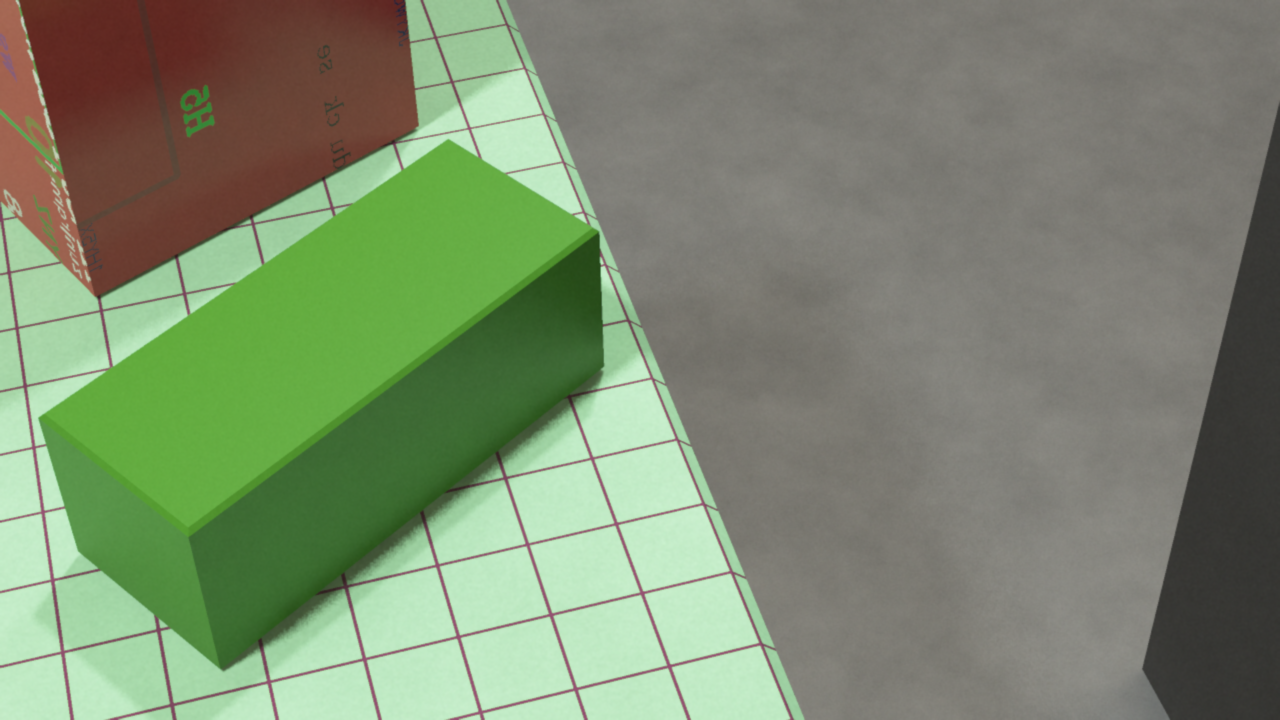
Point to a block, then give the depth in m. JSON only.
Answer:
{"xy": [328, 397], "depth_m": 0.284}

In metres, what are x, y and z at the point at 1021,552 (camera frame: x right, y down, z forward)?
(0.197, 0.099, 1.169)

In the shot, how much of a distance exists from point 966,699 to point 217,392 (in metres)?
0.862

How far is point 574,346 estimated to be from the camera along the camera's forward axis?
0.316m

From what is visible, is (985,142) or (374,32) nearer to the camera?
(374,32)

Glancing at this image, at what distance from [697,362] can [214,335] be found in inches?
38.54

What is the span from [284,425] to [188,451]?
0.040 feet

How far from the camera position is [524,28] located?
1.481 meters

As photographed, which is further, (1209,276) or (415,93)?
(1209,276)

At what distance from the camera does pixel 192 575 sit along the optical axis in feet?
0.905

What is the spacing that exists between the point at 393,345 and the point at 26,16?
0.066m

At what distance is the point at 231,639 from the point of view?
0.941 feet

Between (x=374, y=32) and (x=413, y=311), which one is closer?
(x=413, y=311)

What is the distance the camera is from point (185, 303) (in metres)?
0.336

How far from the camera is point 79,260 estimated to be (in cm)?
33.3

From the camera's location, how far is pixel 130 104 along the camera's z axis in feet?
1.049

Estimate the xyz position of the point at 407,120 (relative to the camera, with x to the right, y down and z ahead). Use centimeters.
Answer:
(-3.7, -3.8, 36.0)

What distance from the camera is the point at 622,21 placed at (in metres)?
1.485
